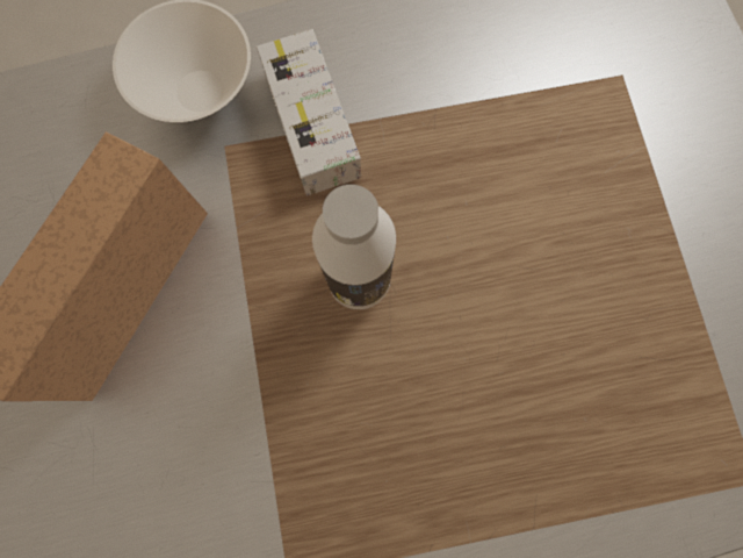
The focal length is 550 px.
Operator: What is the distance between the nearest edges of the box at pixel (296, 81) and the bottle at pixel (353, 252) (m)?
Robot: 0.057
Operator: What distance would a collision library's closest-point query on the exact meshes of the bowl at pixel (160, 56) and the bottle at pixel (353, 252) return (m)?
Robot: 0.141
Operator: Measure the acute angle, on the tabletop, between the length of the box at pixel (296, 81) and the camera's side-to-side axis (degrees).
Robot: 71
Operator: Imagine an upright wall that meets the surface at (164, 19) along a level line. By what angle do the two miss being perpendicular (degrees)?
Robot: 55
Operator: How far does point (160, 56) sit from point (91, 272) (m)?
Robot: 0.225
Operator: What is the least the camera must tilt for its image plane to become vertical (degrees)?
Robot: 77
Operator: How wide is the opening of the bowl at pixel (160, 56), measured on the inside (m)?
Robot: 0.107
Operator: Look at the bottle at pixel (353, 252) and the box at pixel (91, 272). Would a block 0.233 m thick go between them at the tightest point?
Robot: No.
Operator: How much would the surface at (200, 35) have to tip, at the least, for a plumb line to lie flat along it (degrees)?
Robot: 36
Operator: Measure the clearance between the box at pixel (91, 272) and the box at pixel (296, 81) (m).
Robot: 0.084
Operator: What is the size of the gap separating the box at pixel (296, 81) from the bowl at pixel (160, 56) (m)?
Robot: 0.009
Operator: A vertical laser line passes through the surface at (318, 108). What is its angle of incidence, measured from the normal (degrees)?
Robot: 0
